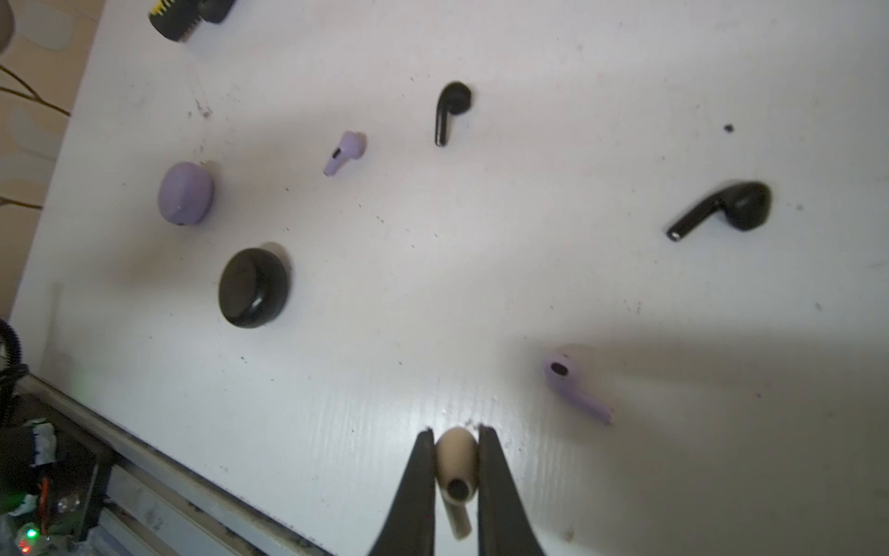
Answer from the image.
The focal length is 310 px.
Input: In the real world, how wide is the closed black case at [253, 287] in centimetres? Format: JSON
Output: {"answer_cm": 4.7}
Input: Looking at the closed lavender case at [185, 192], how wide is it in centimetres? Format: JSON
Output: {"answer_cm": 4.5}
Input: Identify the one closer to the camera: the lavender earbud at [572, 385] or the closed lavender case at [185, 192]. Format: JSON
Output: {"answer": "lavender earbud"}
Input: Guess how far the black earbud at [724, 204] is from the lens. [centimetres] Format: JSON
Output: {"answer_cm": 11.7}
